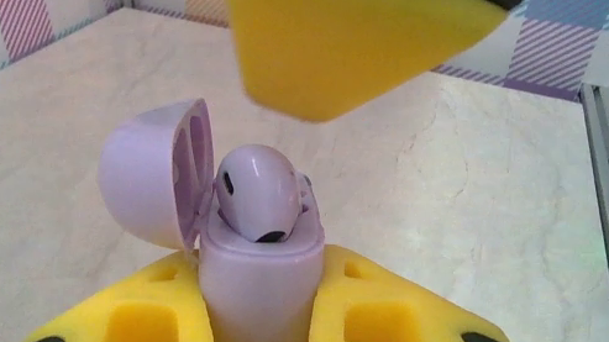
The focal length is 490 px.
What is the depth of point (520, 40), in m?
0.64
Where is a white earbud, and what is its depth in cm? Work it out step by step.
Pixel: (256, 178)
Edge pixels: (258, 145), (258, 241)
Size in the image = 241 - 145 = 96 px
True size ≈ 1.5 cm
Depth = focal length * true size / size in the image = 490 * 1.5 / 96 = 7.7 cm
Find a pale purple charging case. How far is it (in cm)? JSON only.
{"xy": [258, 287], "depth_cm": 6.8}
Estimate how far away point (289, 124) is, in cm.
54.7
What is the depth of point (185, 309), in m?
0.07
